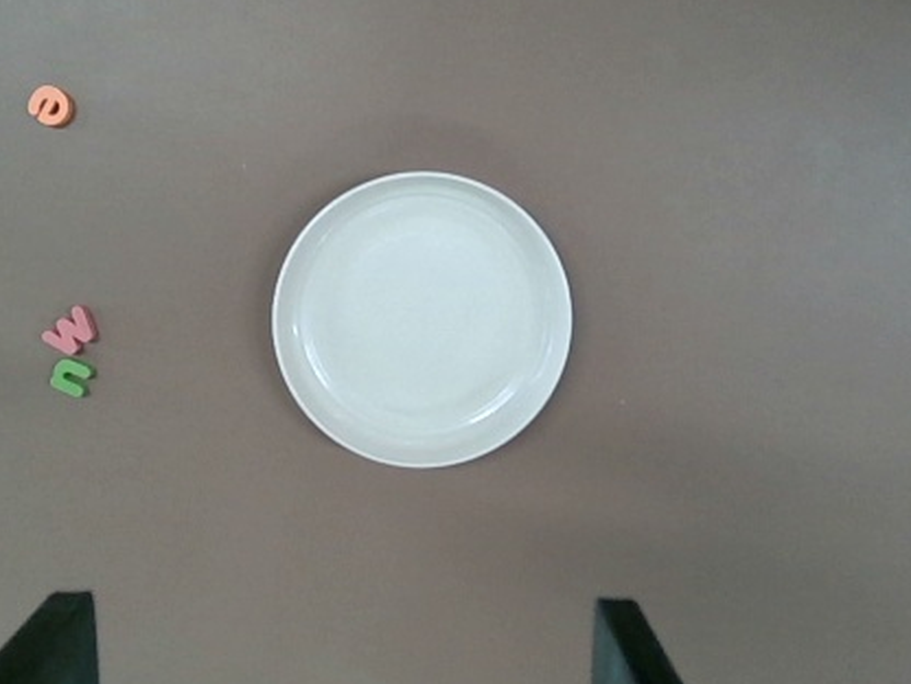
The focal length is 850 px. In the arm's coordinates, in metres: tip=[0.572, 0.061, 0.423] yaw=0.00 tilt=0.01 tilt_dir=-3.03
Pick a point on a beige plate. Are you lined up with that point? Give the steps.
Beige plate: at (423, 318)
Going straight down, the gripper lands at: (392, 323)
Error right in the image ≈ 0.022 m
Error up in the image ≈ 0.003 m
Image right, in the arm's axes = (cos(yaw), sin(yaw)) = (cos(0.00), sin(0.00)) = (1.000, 0.000)
Image up, in the arm's axes = (-sin(yaw), cos(yaw)) = (0.000, 1.000)
Move = error right · image right + error up · image up = 0.022 · (1.000, 0.000) + 0.003 · (0.000, 1.000) = (0.022, 0.003) m
Goal = tip + move = (0.572, 0.061) + (0.022, 0.003) = (0.594, 0.064) m
Distance to move = √(0.022² + 0.003²) = 0.022 m
Lined up (within 0.02 m)? 0.022 ≥ 0.02, so no
